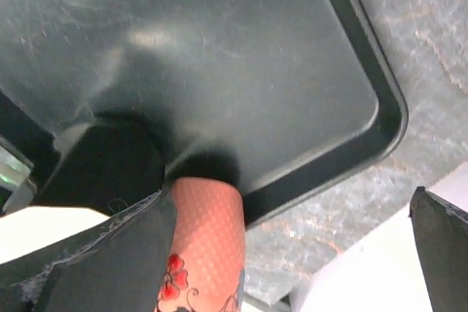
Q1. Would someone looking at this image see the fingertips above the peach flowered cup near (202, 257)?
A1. Yes.

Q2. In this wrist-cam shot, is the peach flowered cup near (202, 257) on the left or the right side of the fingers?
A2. For the peach flowered cup near (202, 257), it's left.

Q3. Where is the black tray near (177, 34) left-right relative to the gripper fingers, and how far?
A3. Roughly 7 centimeters to the left.

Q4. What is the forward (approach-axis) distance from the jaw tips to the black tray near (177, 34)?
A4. 15 centimeters along the approach axis.

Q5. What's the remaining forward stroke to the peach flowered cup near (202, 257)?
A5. The peach flowered cup near (202, 257) is 3 centimeters ahead.

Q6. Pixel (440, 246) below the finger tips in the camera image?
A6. Yes.

